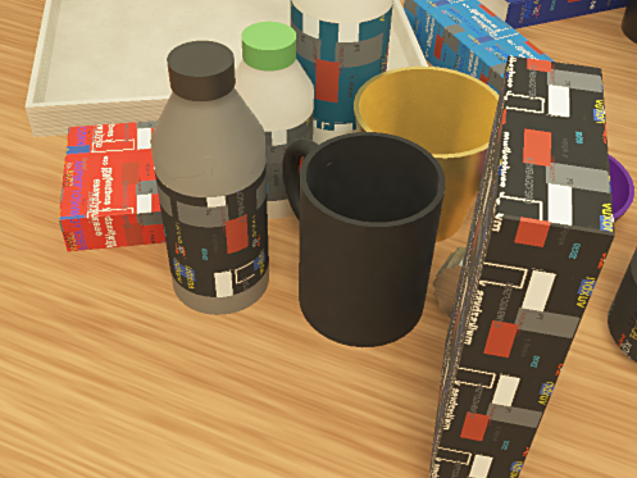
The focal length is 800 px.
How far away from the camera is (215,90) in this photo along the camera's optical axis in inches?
13.95

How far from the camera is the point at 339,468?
37.7 centimetres

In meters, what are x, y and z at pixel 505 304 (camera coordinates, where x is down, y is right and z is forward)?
(0.022, 0.063, 0.266)

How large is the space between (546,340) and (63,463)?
0.234m

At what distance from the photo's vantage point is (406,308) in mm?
415

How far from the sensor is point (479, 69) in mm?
567

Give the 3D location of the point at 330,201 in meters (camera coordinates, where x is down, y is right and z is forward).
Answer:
(-0.020, 0.006, 0.437)

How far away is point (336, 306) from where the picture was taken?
1.344ft

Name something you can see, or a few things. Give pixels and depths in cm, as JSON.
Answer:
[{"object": "box", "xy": [109, 187], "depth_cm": 47.3}, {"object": "mug", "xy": [358, 259], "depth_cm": 38.0}]

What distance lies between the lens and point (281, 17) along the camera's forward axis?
666 millimetres

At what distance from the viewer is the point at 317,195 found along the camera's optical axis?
1.390 feet

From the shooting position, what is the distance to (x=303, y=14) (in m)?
0.451
